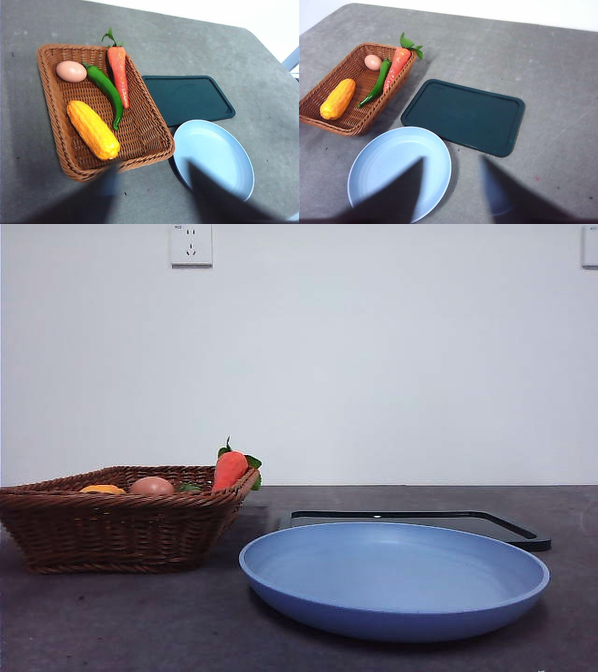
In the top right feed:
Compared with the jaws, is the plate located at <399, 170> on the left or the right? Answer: left
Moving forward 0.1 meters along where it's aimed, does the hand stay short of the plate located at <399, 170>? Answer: Yep.
